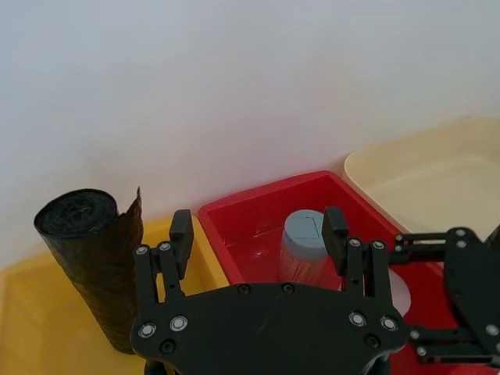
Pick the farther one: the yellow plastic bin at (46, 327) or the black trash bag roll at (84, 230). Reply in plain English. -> Between the yellow plastic bin at (46, 327) and the black trash bag roll at (84, 230), the object deeper in the scene is the yellow plastic bin.
